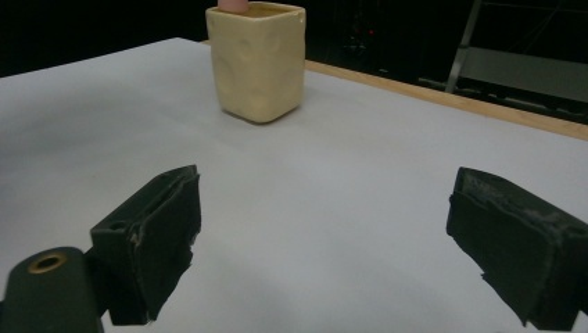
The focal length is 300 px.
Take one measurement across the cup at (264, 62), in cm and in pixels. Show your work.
True size ≈ 9.8 cm
Edge pixels: (212, 62), (304, 62)
Apparent size = 304 - 212 = 92 px
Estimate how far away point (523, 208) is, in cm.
6.6
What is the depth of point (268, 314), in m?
0.17
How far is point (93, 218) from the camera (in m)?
0.22
